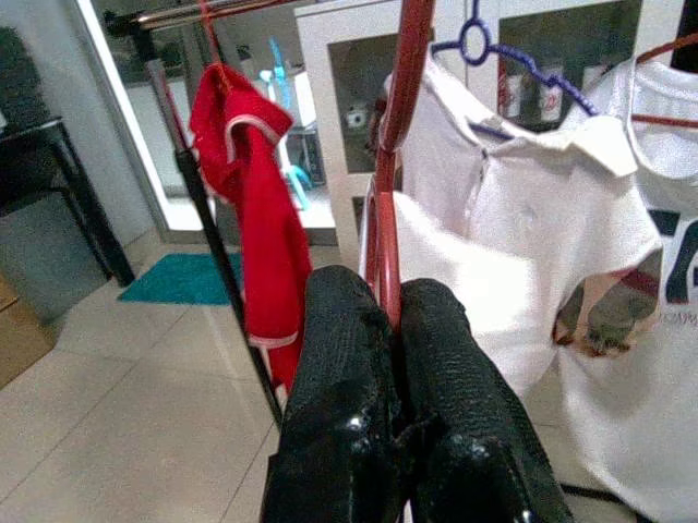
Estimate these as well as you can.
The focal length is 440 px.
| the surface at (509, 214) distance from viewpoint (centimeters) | 44.9 |
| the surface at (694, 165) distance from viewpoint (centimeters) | 42.6 |
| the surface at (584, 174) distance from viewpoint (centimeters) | 36.4 |
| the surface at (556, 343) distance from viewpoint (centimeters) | 46.7 |
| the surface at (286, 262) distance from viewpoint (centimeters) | 44.7 |
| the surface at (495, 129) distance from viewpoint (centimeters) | 44.9 |
